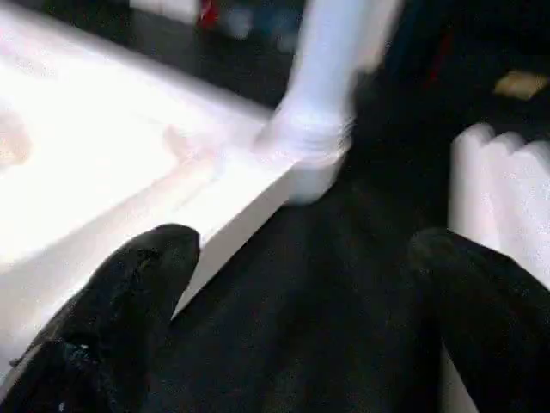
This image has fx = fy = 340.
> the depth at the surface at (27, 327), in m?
I'd say 0.14m.
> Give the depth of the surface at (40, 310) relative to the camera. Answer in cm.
About 15cm from the camera.
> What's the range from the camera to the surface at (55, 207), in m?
It's roughly 0.20m from the lens.
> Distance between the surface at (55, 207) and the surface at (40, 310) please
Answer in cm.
I'd say 8cm.
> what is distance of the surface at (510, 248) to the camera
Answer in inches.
That's 9in.
